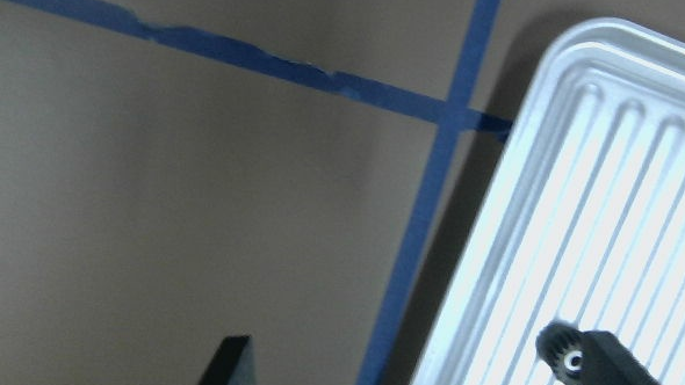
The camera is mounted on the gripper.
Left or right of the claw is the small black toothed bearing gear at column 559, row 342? Right.
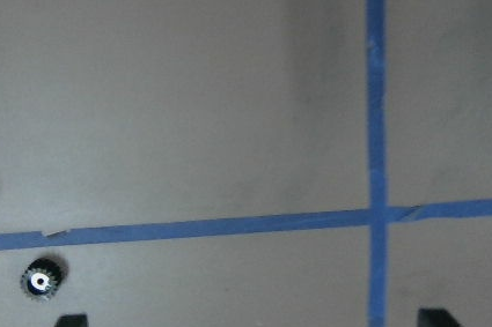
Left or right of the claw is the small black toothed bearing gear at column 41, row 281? Left.
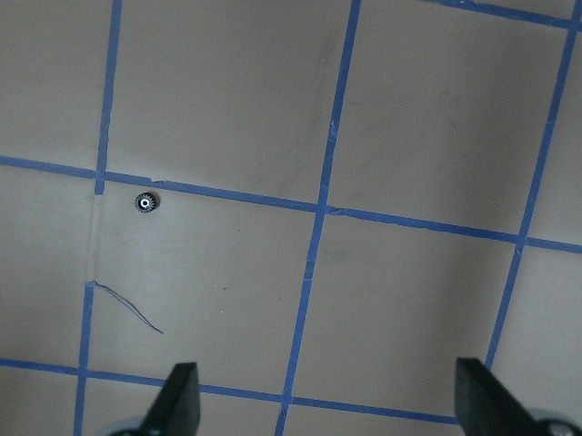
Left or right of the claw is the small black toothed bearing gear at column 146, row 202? Left.
